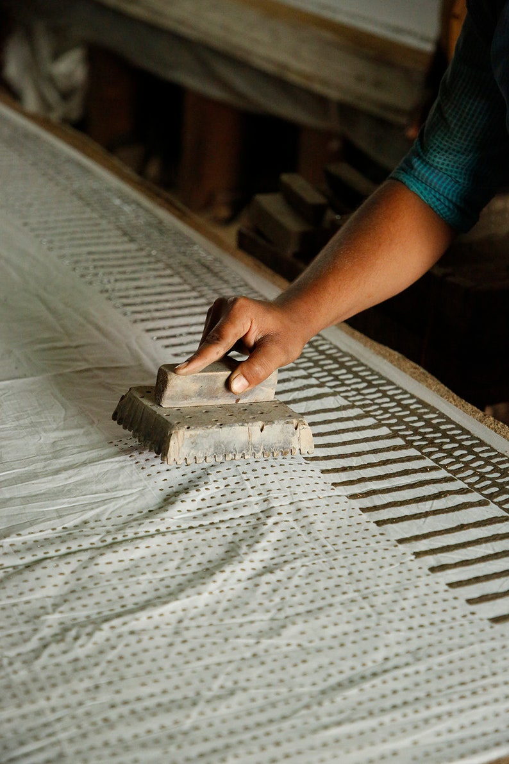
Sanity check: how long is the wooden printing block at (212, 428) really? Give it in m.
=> 0.20 metres
